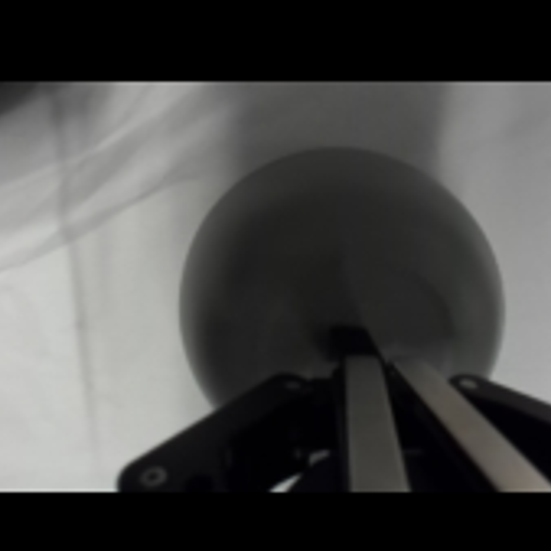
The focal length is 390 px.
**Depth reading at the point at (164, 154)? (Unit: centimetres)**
Depth: 20.6 cm.

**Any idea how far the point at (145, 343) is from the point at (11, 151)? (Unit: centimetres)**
Roughly 12.2 cm in a straight line.

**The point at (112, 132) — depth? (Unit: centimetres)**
Approximately 20.3 cm.

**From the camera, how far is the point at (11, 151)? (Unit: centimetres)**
Approximately 20.3 cm.

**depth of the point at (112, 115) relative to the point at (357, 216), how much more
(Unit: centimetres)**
4.0 cm more distance.

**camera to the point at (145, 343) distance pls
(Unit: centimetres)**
The point at (145, 343) sits about 22.8 cm away.

